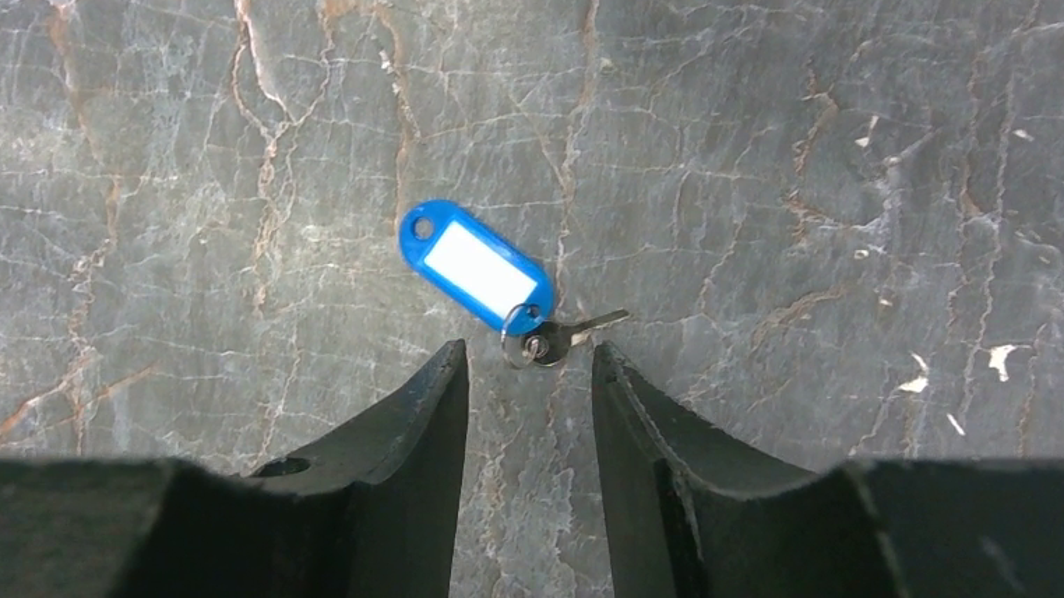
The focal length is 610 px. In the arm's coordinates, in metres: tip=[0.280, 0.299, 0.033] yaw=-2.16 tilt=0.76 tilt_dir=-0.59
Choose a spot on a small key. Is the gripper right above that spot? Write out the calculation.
Small key: pixel (555, 337)
Going straight down, the gripper lands at: (527, 330)
Offset right in the picture ≈ 0.008 m
Offset up in the picture ≈ -0.003 m
Picture right, in the arm's axes = (cos(yaw), sin(yaw)) = (cos(-2.16), sin(-2.16)) = (-0.556, -0.831)
Picture up, in the arm's axes = (-sin(yaw), cos(yaw)) = (0.831, -0.556)
Move = offset right × picture right + offset up × picture up = 0.008 × (-0.556, -0.831) + (-0.003) × (0.831, -0.556) = (-0.007, -0.005) m
Target = tip + move = (0.280, 0.299) + (-0.007, -0.005) = (0.273, 0.294) m
Distance to move = √((-0.007)² + (-0.005)²) = 0.009 m
Lined up (within 0.02 m)? 0.009 < 0.02, so yes
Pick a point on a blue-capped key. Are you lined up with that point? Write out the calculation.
Blue-capped key: pixel (451, 249)
Going straight down, the gripper lands at: (527, 330)
Offset right in the picture ≈ -0.021 m
Offset up in the picture ≈ 0.023 m
Picture right, in the arm's axes = (cos(yaw), sin(yaw)) = (cos(-2.16), sin(-2.16)) = (-0.556, -0.831)
Picture up, in the arm's axes = (-sin(yaw), cos(yaw)) = (0.831, -0.556)
Move = offset right × picture right + offset up × picture up = -0.021 × (-0.556, -0.831) + 0.023 × (0.831, -0.556) = (0.031, 0.005) m
Target = tip + move = (0.280, 0.299) + (0.031, 0.005) = (0.311, 0.304) m
Distance to move = √(0.031² + 0.005²) = 0.031 m
Lined up (within 0.02 m)? 0.031 ≥ 0.02, so no
